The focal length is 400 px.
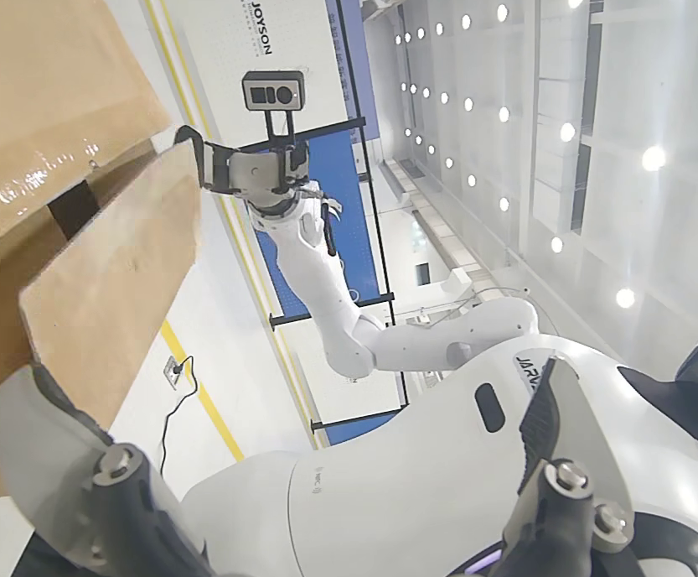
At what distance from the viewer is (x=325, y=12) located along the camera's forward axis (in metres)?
2.66

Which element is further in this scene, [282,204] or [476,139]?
[476,139]

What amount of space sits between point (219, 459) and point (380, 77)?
7.07 metres

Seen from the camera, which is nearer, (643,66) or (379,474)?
(379,474)

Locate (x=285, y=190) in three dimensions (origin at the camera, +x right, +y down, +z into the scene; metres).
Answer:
(-0.070, -0.106, 0.460)

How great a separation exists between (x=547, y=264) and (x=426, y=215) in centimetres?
214.6

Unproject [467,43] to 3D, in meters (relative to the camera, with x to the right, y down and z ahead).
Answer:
(1.836, -3.791, 6.634)

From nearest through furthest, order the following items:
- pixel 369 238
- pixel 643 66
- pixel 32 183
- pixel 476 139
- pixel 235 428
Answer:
pixel 32 183
pixel 235 428
pixel 369 238
pixel 643 66
pixel 476 139

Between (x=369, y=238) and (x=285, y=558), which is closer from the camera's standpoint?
(x=285, y=558)

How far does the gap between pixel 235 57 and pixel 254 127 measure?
1.387 feet

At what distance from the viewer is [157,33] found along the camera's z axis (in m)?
2.66

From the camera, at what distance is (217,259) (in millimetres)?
2819

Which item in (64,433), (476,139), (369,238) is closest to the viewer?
(64,433)

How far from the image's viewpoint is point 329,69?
2814 mm

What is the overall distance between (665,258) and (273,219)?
16.999 feet

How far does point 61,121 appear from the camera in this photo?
0.806ft

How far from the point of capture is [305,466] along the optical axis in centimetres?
49.3

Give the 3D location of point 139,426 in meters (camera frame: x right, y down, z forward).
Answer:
(-0.771, 0.500, 1.408)

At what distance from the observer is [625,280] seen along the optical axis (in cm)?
483.9

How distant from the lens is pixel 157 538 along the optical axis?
0.211 ft

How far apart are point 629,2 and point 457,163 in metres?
3.44

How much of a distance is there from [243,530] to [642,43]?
565.2 centimetres

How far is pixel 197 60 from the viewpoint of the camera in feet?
9.09
